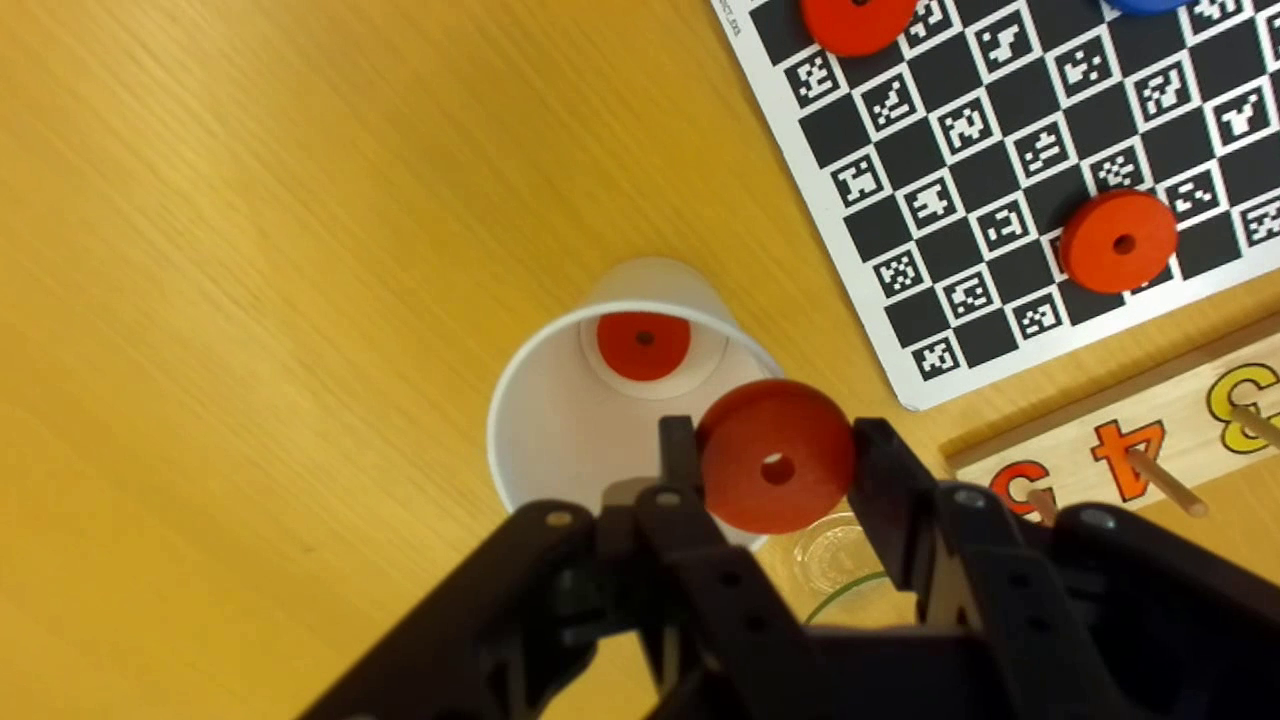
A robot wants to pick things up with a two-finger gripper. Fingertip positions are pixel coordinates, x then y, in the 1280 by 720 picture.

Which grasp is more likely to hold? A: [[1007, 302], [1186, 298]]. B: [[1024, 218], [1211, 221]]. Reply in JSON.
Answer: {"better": "B", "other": "slips"}

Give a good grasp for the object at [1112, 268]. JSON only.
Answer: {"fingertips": [[1058, 306], [1170, 163]]}

